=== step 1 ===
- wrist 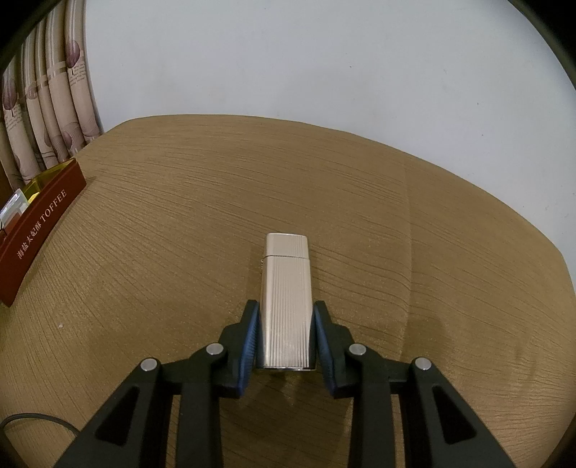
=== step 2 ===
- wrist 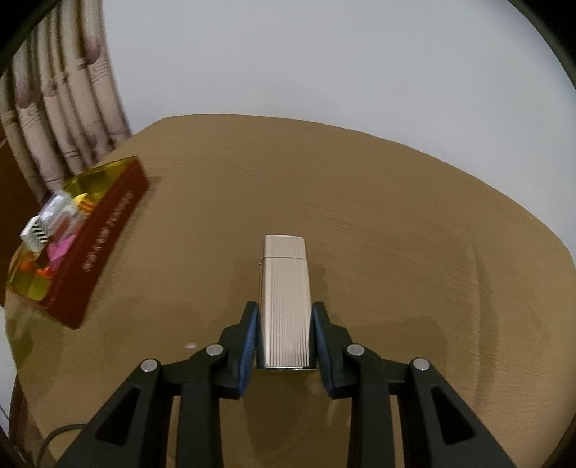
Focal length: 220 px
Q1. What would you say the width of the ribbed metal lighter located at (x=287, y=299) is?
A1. It's about 2.7 centimetres across.

